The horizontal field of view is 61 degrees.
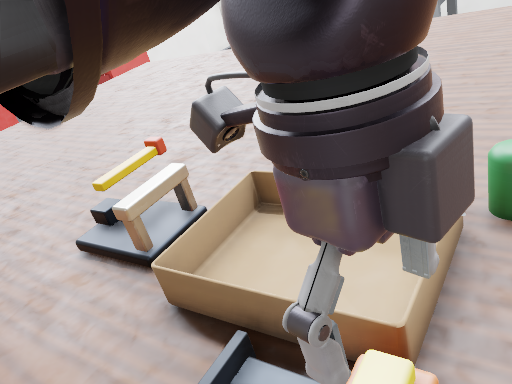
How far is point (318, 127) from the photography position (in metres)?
0.14

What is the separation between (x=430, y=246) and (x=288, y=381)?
175 millimetres

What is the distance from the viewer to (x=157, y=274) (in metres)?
0.45

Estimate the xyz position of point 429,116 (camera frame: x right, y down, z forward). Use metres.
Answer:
(0.056, -0.024, 0.141)

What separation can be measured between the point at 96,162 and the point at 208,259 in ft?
1.80

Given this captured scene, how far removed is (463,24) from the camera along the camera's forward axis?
1145mm

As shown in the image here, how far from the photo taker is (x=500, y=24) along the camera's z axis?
105.5 centimetres

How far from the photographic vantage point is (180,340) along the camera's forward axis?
420 millimetres

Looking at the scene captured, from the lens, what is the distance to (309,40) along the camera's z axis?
0.409 ft

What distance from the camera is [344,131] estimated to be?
0.442ft

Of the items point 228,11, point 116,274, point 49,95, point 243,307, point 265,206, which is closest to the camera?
point 49,95

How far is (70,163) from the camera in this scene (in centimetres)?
99.9

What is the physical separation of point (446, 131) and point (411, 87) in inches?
0.74

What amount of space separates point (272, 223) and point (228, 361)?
0.23 meters

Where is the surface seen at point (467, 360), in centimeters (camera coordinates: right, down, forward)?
(15.7, 12.5, 32.4)

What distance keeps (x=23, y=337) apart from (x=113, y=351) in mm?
133

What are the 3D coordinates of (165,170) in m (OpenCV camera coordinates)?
(-0.118, -0.028, 0.569)

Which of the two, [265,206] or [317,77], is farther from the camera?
[265,206]

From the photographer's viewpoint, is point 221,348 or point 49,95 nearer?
point 49,95

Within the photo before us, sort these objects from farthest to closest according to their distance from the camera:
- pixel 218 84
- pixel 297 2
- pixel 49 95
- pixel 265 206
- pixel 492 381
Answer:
1. pixel 218 84
2. pixel 265 206
3. pixel 492 381
4. pixel 297 2
5. pixel 49 95

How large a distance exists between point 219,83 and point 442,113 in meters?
1.19

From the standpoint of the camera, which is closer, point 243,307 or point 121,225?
point 243,307

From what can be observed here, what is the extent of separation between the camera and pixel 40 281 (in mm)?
583
